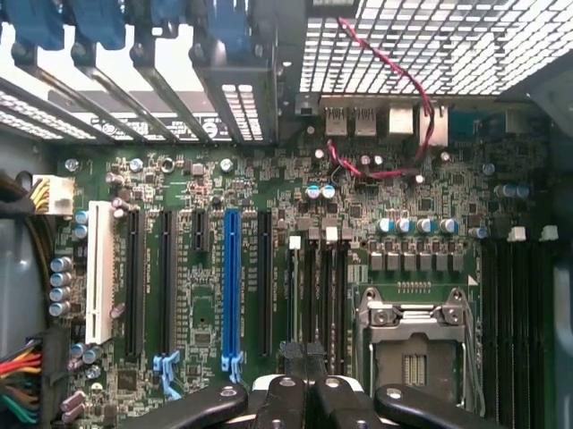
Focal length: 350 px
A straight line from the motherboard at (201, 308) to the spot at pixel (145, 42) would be 0.158 metres long.
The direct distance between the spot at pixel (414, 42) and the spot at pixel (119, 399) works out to 0.257 metres.
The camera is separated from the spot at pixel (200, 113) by 0.173 metres.
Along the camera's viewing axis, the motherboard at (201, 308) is 0.225 metres out.
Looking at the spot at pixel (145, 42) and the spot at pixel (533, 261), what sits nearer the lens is the spot at pixel (145, 42).
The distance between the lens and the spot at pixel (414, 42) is 0.140 metres.
